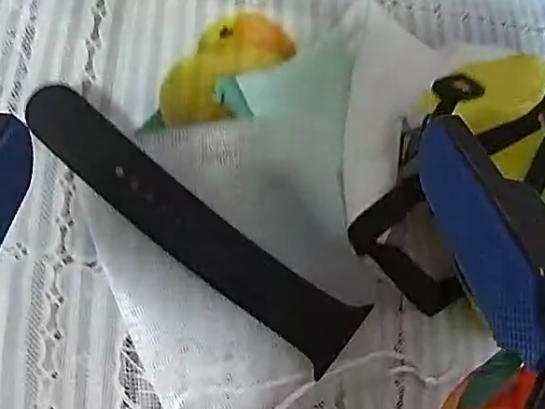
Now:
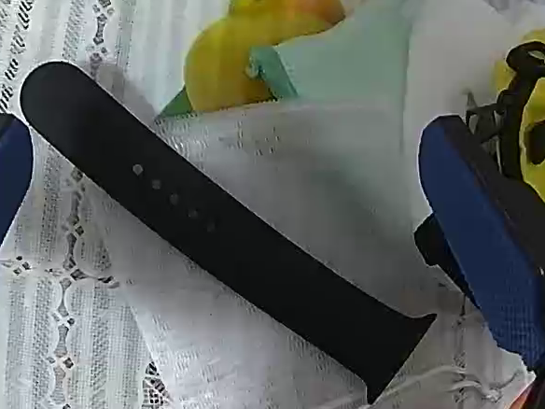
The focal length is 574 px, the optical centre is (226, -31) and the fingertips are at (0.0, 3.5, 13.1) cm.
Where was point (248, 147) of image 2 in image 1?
[212, 157]
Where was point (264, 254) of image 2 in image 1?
[225, 247]
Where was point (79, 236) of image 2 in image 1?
[70, 227]
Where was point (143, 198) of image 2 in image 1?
[124, 196]
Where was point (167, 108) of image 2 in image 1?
[145, 124]
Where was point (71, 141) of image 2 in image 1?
[65, 148]
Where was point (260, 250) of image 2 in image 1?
[221, 244]
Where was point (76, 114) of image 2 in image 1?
[70, 127]
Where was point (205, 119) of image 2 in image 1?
[176, 133]
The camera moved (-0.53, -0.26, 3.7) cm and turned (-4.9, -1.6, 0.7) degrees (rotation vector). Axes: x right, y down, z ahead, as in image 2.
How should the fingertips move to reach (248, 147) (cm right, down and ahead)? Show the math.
In image 1: (212, 157)
Lens distortion: small
Corrected for the turn = (212, 157) rotated by (4.9, 1.6, -0.7) degrees = (230, 104)
Disparity in y = 104 - 147 = -43 px
Pixels from centre = 104 - (-31) = 135 px
Depth = (focal length · move down - pixels from centre · move ahead) / disparity = (574 · (-0.26) - 135 · 3.7) / (-43) = (-149.24 - 499.5) / (-43) = -648.74 / (-43) = 15.1 cm
Right of the camera = (x - centre x) · depth / focal length = (248 - 226) · 15.1 / 574 = 0.6 cm
Down from the camera = (y - centre y) · depth / focal length = (147 - (-31)) · 15.1 / 574 = 4.7 cm
From the fingertips = (right, down, depth) - fingertips = (0.6, 4.7, 15.1) - (0.0, 3.5, 13.1) = (0.6, 1.2, 2.0) cm
Between the fingers? no
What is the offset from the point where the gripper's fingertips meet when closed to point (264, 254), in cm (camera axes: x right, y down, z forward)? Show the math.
In image 1: (225, 247)
Lens distortion: large, but it mostly cancels out here
Corrected for the turn = (225, 247) rotated by (4.9, 1.6, -0.7) degrees = (244, 189)
Disparity in y = 189 - 254 = -65 px
Pixels from centre = 189 - (-31) = 220 px
Depth = (focal length · move down - pixels from centre · move ahead) / disparity = (574 · (-0.26) - 220 · 3.7) / (-65) = (-149.24 - 814) / (-65) = -963.24 / (-65) = 14.8 cm
Right of the camera ≈ 1.1 cm
Down from the camera ≈ 8.1 cm
From the fingertips = (right, down, depth) - fingertips = (1.1, 8.1, 14.8) - (0.0, 3.5, 13.1) = (1.1, 4.6, 1.7) cm
Between the fingers? no
